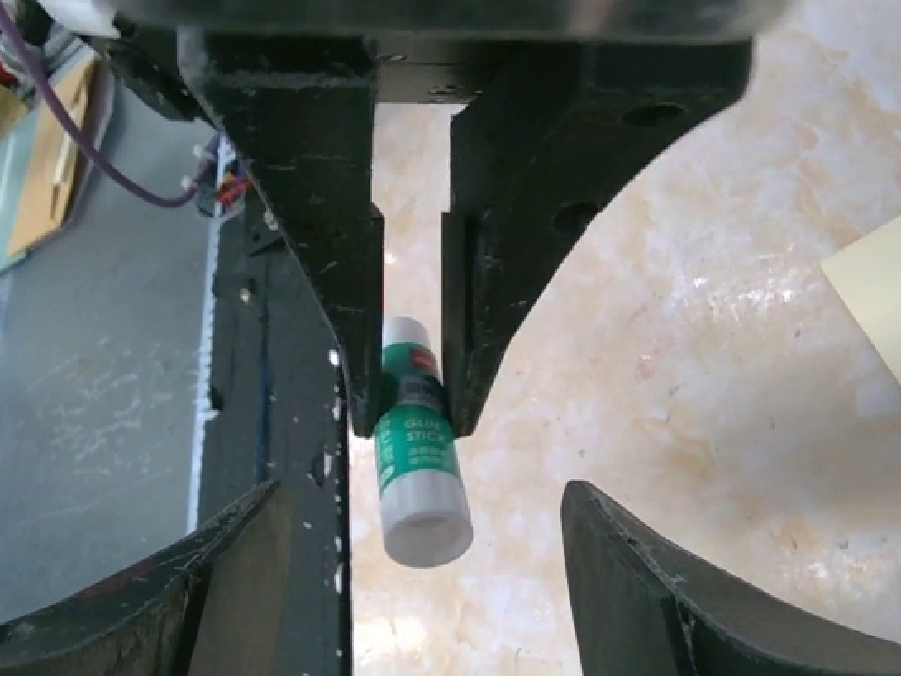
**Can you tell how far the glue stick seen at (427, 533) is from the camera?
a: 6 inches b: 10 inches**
a: 6 inches

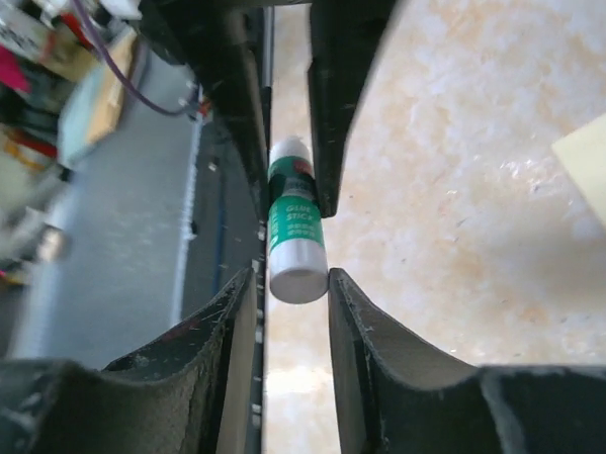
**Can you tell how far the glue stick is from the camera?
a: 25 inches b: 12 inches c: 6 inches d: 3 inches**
c: 6 inches

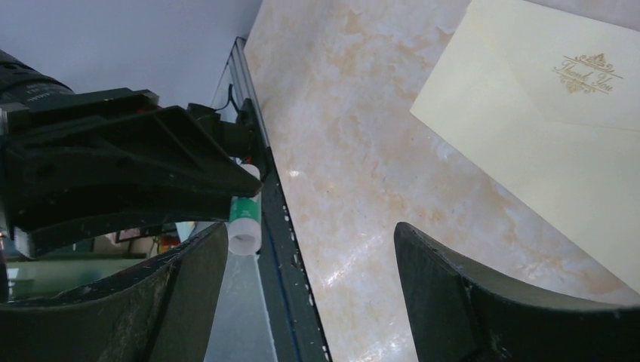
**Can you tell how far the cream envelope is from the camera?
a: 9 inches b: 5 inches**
a: 9 inches

